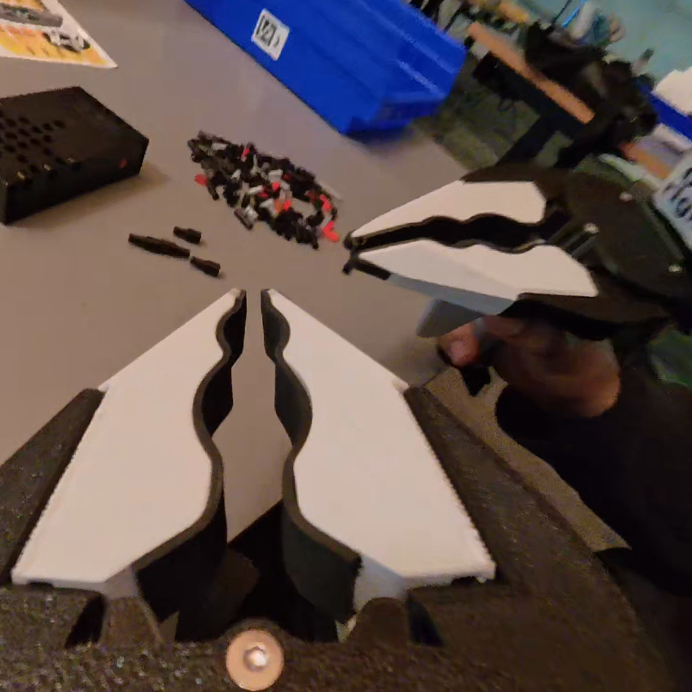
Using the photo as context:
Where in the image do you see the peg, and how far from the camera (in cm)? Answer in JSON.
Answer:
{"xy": [368, 269], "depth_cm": 20.0}

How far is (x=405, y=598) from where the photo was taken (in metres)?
0.07

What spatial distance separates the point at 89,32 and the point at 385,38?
0.859ft

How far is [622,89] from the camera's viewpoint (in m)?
1.51

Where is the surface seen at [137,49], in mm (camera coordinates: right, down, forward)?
(-187, -260, 404)

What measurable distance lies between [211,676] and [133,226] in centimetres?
26.0

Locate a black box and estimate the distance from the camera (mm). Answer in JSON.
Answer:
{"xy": [30, 151], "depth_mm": 217}

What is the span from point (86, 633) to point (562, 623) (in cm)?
5.7

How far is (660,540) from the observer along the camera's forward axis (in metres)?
0.33

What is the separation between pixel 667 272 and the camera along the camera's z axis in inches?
9.81

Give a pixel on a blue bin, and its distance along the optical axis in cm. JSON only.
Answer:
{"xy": [307, 11], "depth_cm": 48.7}

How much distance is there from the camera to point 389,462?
0.271ft

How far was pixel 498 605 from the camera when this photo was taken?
66 millimetres

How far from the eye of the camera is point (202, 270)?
0.27m

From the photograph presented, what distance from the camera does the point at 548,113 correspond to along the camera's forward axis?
1.62m

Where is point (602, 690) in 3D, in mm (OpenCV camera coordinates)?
(26, 37, 59)
